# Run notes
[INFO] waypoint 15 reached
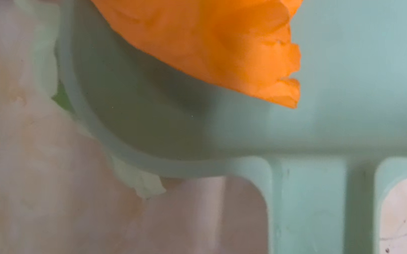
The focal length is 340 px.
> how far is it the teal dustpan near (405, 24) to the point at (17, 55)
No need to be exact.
Roughly 6 inches.
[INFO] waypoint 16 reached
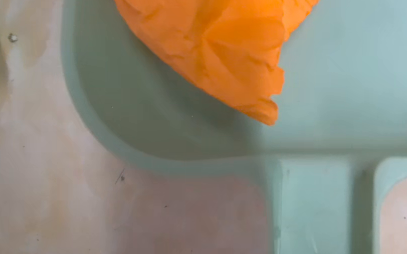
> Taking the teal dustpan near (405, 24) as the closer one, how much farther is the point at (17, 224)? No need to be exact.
Roughly 3 inches.
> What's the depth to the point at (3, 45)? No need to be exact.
Roughly 6 inches.
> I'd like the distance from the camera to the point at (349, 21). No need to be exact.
Roughly 4 inches.
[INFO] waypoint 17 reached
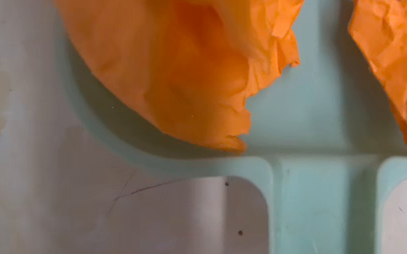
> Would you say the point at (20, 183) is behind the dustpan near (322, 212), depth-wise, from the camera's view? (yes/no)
Yes.
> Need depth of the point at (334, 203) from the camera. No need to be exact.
Roughly 3 inches.
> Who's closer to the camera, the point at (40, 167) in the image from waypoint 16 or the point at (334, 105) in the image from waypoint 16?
The point at (334, 105) in the image from waypoint 16.
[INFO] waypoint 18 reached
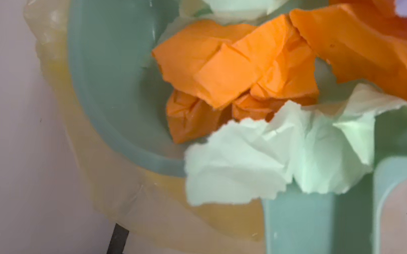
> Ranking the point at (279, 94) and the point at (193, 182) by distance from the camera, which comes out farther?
The point at (279, 94).
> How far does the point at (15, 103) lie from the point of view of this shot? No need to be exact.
Roughly 18 inches.
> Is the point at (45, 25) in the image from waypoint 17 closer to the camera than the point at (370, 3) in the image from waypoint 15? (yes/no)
No.
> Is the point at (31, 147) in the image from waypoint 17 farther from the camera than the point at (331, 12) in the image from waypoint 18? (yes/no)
Yes.
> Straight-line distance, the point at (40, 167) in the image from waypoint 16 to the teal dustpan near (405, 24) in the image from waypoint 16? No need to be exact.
Roughly 6 inches.
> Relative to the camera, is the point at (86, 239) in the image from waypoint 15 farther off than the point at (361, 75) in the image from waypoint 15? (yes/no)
Yes.
